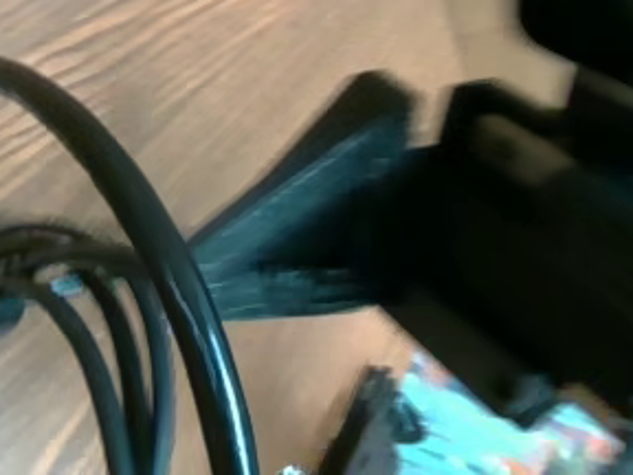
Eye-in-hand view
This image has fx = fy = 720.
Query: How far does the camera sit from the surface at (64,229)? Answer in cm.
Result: 35.6 centimetres
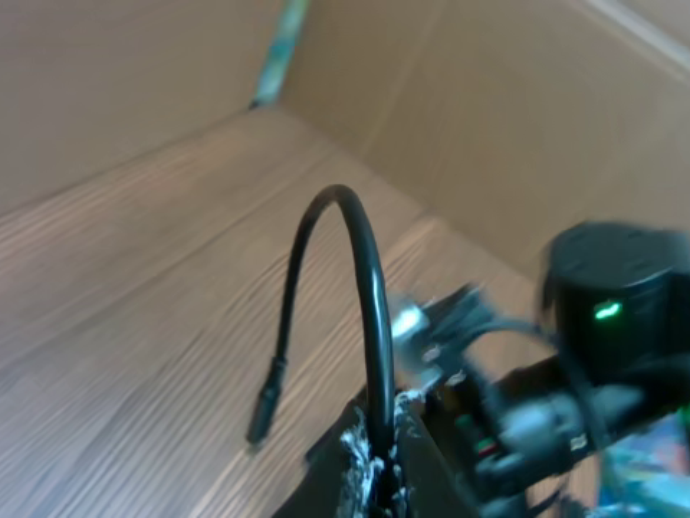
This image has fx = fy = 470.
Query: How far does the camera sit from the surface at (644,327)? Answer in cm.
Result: 20.5 centimetres
